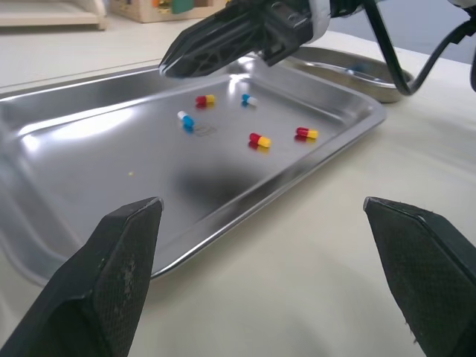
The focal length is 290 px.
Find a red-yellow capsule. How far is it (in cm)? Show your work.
Position in the image: (263, 141)
Opposite edges: (249, 136), (270, 144)
Span in the image = √((270 - 249)² + (144 - 136)²) = 22 px
Real span ≈ 1.9 cm
Depth = focal length × real span / span in the image = 290 × 1.9 / 22 = 25.0 cm
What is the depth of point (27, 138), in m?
0.212
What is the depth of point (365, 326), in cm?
12.0
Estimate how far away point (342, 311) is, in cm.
12.6
